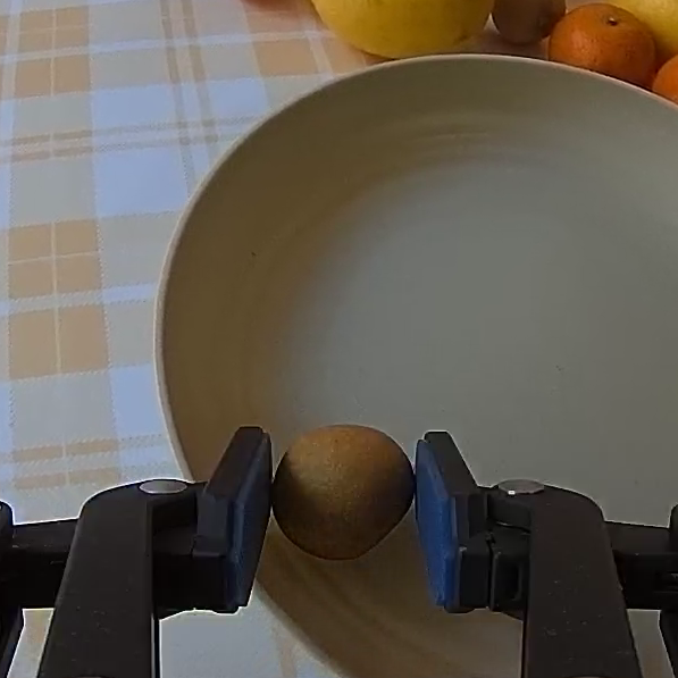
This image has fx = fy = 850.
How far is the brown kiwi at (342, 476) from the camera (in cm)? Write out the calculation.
Physical size ≈ 2.4 cm
Opposite edges: (342, 425), (342, 560)
Apparent size = 560 − 425 = 135 px
Distance = focal length × physical size / apparent size = 850 × 2.4 / 135 = 15.1 cm
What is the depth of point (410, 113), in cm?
24.5
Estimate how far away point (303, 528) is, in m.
0.139
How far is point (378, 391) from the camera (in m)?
0.202
